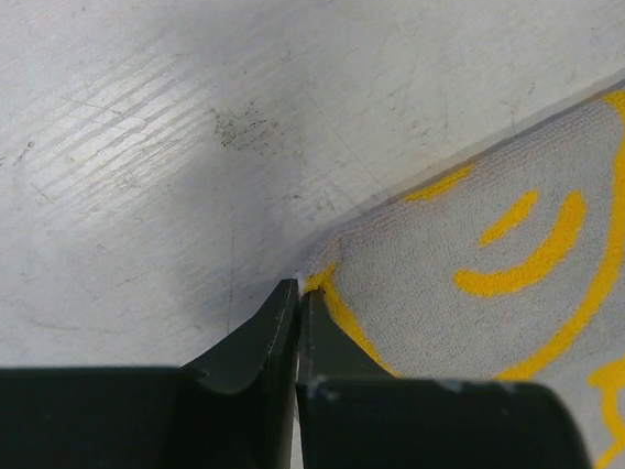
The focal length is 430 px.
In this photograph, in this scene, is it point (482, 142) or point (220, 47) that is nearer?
point (220, 47)

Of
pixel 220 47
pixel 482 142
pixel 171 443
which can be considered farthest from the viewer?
pixel 482 142

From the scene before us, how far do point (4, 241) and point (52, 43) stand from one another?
0.198 feet

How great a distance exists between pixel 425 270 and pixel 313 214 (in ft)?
0.156

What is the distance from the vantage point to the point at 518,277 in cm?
16.5

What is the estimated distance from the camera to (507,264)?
0.162 metres

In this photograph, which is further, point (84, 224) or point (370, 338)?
point (370, 338)

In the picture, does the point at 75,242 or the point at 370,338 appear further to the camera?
the point at 370,338

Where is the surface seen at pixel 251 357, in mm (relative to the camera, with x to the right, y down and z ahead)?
(-12, 24, 83)

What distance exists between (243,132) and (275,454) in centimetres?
9.6

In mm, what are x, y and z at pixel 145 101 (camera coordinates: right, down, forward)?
(-48, -38, 126)

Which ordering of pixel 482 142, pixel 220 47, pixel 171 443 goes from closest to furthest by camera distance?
pixel 171 443 → pixel 220 47 → pixel 482 142

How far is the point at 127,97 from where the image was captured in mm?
124

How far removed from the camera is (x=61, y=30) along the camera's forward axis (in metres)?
0.116

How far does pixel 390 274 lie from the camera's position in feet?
0.516

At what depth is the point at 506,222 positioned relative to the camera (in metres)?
0.157

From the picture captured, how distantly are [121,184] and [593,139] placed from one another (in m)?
0.160

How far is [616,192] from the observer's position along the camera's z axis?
0.523 ft

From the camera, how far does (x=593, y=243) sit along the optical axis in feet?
0.541

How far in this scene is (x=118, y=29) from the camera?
11.8 cm

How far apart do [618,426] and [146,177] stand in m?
0.236

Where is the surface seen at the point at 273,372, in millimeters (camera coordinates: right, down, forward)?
(-7, 25, 77)

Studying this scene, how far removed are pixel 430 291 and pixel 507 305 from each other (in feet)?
0.111
